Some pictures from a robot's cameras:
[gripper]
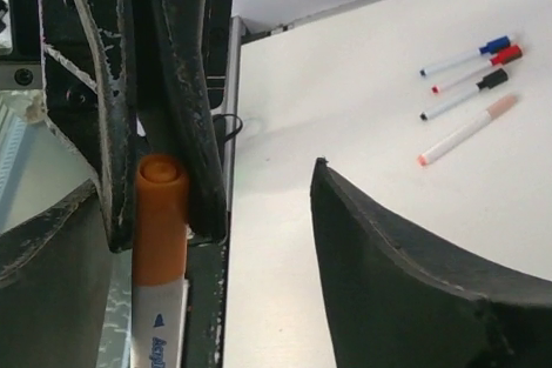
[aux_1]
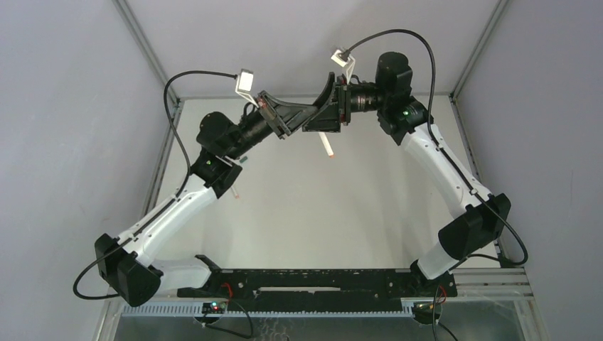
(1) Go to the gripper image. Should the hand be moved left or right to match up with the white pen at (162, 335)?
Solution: Left
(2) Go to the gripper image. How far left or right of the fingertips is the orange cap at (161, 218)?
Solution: 1.1 cm to the left
